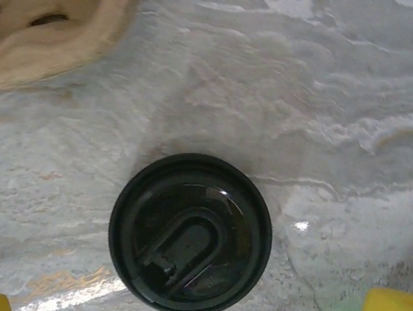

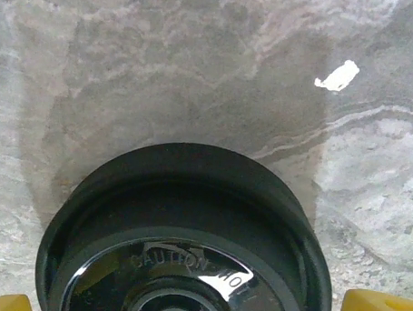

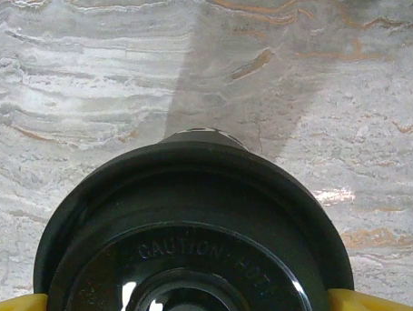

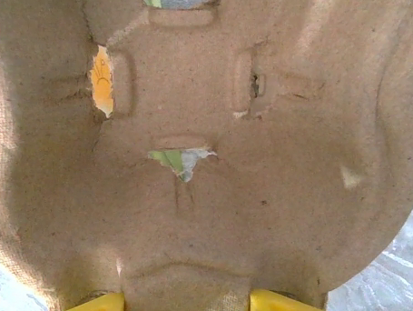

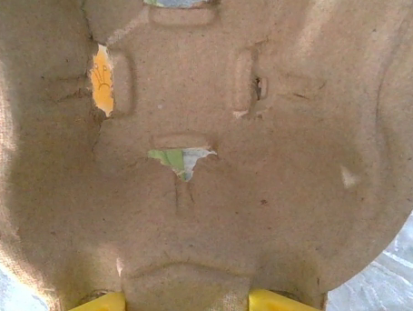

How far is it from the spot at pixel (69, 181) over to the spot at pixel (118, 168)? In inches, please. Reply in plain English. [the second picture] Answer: The straight-line distance between the spot at pixel (69, 181) and the spot at pixel (118, 168) is 0.8 inches.
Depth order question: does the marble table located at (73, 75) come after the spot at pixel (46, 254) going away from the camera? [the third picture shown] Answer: yes
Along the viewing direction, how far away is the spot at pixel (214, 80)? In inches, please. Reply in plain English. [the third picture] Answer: The camera sees the spot at pixel (214, 80) at a depth of 7.8 inches.
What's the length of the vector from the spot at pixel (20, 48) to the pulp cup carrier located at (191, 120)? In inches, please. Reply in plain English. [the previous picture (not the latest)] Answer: From the spot at pixel (20, 48) to the pulp cup carrier located at (191, 120) it is 2.0 inches.
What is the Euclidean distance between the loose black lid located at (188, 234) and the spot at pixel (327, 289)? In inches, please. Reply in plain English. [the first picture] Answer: A straight line from the loose black lid located at (188, 234) to the spot at pixel (327, 289) would be 4.1 inches long.
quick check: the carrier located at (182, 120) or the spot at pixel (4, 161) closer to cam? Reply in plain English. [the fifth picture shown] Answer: In the depth comparison of the carrier located at (182, 120) and the spot at pixel (4, 161), the closer one is the spot at pixel (4, 161).
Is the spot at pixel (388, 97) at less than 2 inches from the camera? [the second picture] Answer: no
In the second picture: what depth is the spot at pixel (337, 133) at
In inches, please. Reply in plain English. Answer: The spot at pixel (337, 133) appears at a camera distance of 4.3 inches.
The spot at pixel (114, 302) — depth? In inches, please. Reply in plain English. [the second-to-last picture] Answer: The range from the camera to the spot at pixel (114, 302) is 3.1 inches.
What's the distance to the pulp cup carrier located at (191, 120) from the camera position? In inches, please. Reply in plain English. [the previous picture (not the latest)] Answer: The image puts the pulp cup carrier located at (191, 120) at a depth of 4.3 inches.
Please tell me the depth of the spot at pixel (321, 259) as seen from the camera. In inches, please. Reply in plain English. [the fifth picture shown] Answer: The estimated depth of the spot at pixel (321, 259) from the camera is 3.4 inches.
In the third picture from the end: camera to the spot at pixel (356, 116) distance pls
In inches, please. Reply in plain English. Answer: The distance from the camera to the spot at pixel (356, 116) is 7.8 inches.
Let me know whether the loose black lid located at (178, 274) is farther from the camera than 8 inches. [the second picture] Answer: no
